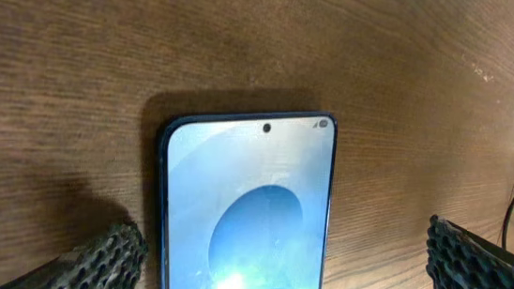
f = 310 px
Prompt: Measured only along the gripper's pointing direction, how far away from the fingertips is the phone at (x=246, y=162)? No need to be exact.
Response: 0.02 m.

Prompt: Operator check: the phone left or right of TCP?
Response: Left.

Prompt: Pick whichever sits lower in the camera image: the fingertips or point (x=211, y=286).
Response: Point (x=211, y=286).

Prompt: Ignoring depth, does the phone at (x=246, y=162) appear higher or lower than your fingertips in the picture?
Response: Higher.

